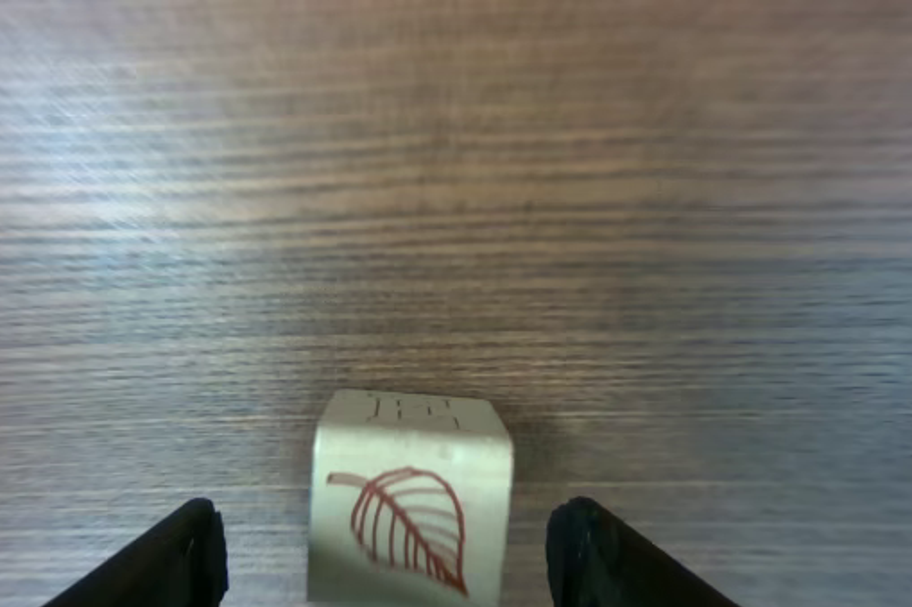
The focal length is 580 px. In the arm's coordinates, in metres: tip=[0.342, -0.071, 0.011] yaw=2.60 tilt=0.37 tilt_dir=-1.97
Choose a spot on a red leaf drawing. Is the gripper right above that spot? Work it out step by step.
Red leaf drawing: pixel (412, 536)
Going straight down, the gripper lands at: (389, 529)
Offset right in the image ≈ 0.004 m
Offset up in the image ≈ 0.001 m
Image right, in the arm's axes = (cos(yaw), sin(yaw)) = (cos(2.60), sin(2.60)) = (-0.857, 0.516)
Image up, in the arm's axes = (-sin(yaw), cos(yaw)) = (-0.516, -0.857)
Move = offset right × image right + offset up × image up = 0.004 × (-0.857, 0.516) + 0.001 × (-0.516, -0.857) = (-0.004, 0.001) m
Goal = tip + move = (0.342, -0.071) + (-0.004, 0.001) = (0.338, -0.070) m
Length of the move = √((-0.004)² + 0.001²) = 0.004 m
Lined up (within 0.02 m)? 0.004 < 0.02, so yes
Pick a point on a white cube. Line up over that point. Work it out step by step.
White cube: pixel (412, 480)
Going straight down, the gripper lands at: (389, 529)
Offset right in the image ≈ 0.003 m
Offset up in the image ≈ 0.010 m
Image right, in the arm's axes = (cos(yaw), sin(yaw)) = (cos(2.60), sin(2.60)) = (-0.857, 0.516)
Image up, in the arm's axes = (-sin(yaw), cos(yaw)) = (-0.516, -0.857)
Move = offset right × image right + offset up × image up = 0.003 × (-0.857, 0.516) + 0.010 × (-0.516, -0.857) = (-0.008, -0.007) m
Goal = tip + move = (0.342, -0.071) + (-0.008, -0.007) = (0.334, -0.078) m
Length of the move = √((-0.008)² + (-0.007)²) = 0.011 m
Lined up already (within 0.02 m)? 0.011 < 0.02, so yes
